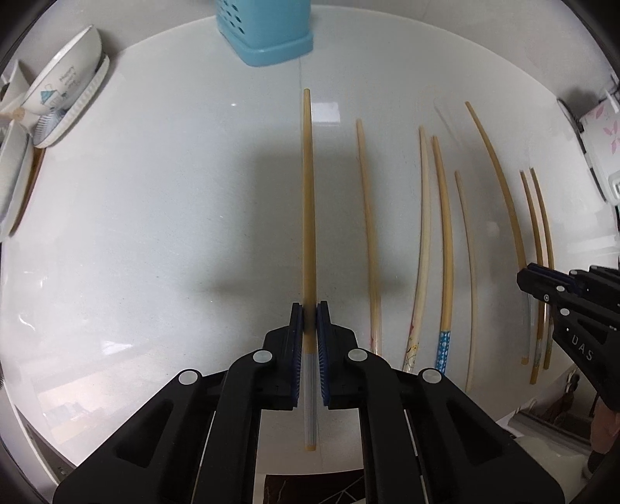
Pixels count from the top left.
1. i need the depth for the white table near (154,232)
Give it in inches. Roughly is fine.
Roughly 6 inches from the viewpoint.
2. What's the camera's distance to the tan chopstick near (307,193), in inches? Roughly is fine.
Approximately 6 inches.
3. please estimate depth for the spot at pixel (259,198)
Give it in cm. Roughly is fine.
Roughly 16 centimetres.
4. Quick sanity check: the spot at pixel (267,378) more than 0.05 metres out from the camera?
Yes
